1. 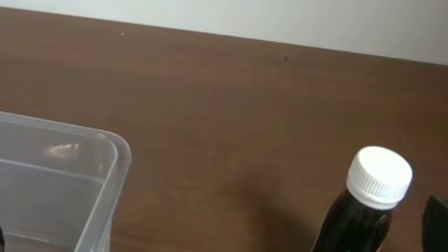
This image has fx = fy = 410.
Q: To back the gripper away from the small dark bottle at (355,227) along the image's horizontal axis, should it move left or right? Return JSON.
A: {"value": "left"}
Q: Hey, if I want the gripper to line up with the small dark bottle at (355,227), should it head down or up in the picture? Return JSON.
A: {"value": "down"}
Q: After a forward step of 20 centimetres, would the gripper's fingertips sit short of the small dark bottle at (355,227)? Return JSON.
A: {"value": false}
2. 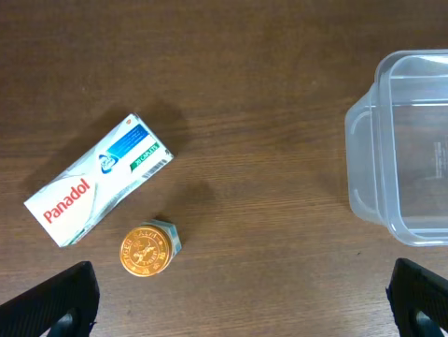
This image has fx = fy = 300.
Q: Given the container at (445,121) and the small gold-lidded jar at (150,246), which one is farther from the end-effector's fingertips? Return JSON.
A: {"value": "container"}
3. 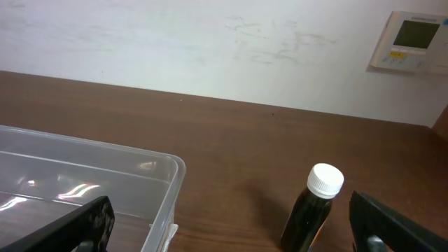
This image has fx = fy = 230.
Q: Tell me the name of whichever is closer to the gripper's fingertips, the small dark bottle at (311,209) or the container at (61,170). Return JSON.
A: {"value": "small dark bottle"}
